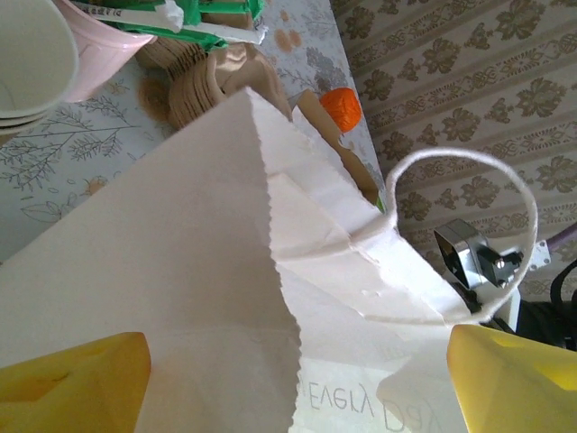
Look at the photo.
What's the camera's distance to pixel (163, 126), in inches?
14.5 in
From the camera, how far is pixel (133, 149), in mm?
339 mm
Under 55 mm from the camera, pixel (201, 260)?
nope
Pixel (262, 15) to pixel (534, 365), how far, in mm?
586 mm
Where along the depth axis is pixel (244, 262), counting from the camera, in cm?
9.7 cm
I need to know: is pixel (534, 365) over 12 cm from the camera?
nope
